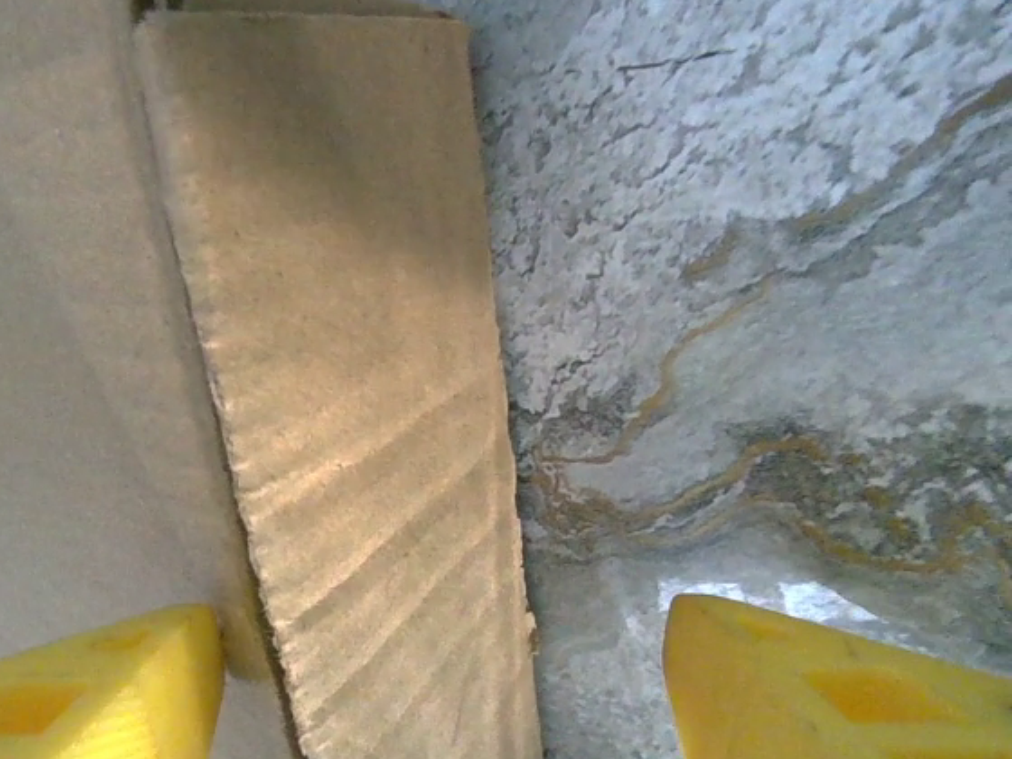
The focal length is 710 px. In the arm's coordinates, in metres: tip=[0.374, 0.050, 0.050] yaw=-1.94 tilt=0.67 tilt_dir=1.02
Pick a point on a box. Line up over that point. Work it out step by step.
Box: at (178, 329)
Going straight down, the gripper lands at: (572, 516)
Gap right in the picture: about -0.017 m
Gap up in the picture: about 0.044 m
Picture right, in the arm's axes = (cos(yaw), sin(yaw)) = (cos(-1.94), sin(-1.94)) = (-0.361, -0.933)
Picture up, in the arm's axes = (-sin(yaw), cos(yaw)) = (0.933, -0.361)
Move = gap right * picture right + gap up * picture up = -0.017 * (-0.361, -0.933) + 0.044 * (0.933, -0.361) = (0.047, 0.000) m
Goal = tip + move = (0.374, 0.050) + (0.047, 0.000) = (0.421, 0.050) m
Length of the move = sqrt(0.047^2 + 0.000^2) = 0.047 m
Already lined up (within 0.02 m)? 0.047 >= 0.02, so no
